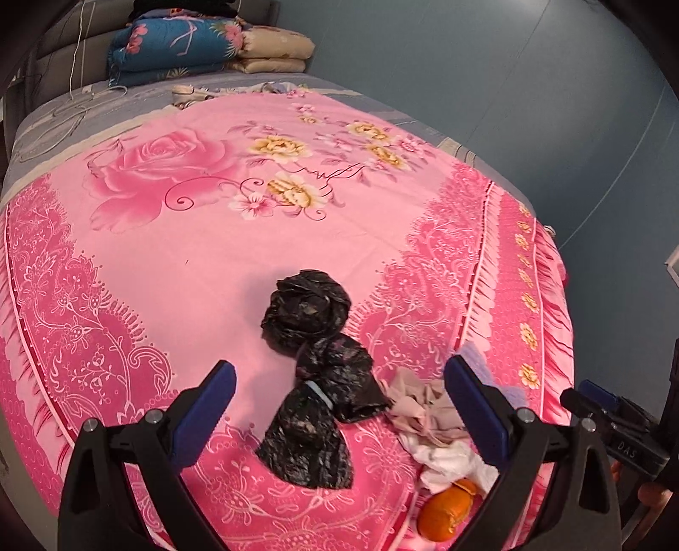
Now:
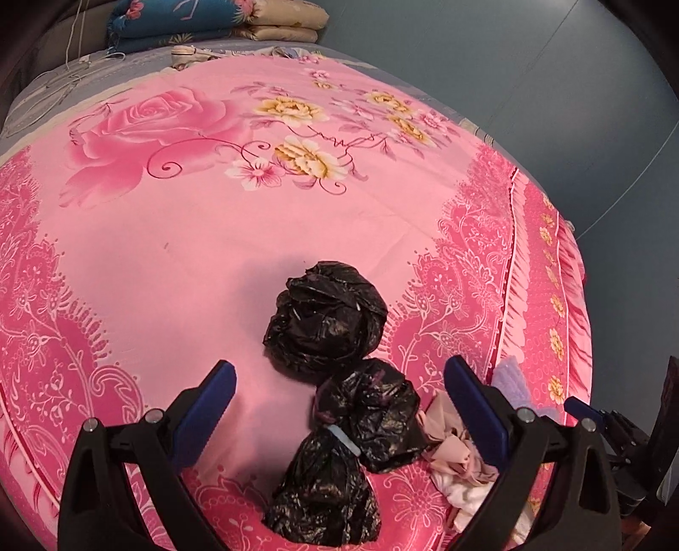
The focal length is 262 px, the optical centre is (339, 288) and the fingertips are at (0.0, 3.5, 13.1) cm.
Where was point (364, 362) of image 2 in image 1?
[331, 334]
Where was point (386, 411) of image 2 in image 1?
[346, 367]
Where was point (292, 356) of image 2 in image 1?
[280, 332]
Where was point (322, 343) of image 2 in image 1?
[299, 319]
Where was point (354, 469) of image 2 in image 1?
[326, 414]
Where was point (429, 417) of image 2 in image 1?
[393, 387]
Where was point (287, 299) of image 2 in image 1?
[277, 293]
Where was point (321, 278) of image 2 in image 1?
[299, 278]
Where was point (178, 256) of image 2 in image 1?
[195, 269]
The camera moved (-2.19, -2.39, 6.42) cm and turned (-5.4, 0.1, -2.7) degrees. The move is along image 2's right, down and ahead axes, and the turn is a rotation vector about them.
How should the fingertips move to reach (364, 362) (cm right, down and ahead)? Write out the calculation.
Same point in image 1: (331, 334)
Lens distortion: small
Corrected for the turn = (331, 334) rotated by (5.4, -0.1, 2.7) degrees = (329, 308)
Disparity in y = 308 - 362 = -54 px
Pixels from centre = 308 - 288 = 20 px
Depth = (focal length * move down - pixels from centre * move ahead) / disparity = (262 * (-2.39) - 20 * 6.42) / (-54) = (-626.18 - 128.4) / (-54) = -754.58 / (-54) = 14.0 cm
Right of the camera ≈ 1.4 cm
Down from the camera ≈ 4.1 cm
Offset = (right, down, depth) - fingertips = (1.4, 4.1, 14.0) - (0.0, 3.5, 13.1) = (1.4, 0.6, 0.9) cm
Between the fingers? maybe
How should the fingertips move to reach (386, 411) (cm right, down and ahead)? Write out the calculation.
Same point in image 1: (346, 367)
Lens distortion: too large to triangulate
Depth ≈ 12.4 cm
Right of the camera ≈ 2.4 cm
Down from the camera ≈ 6.4 cm
Offset = (right, down, depth) - fingertips = (2.4, 6.4, 12.4) - (0.0, 3.5, 13.1) = (2.4, 2.9, -0.7) cm
Between the fingers? no
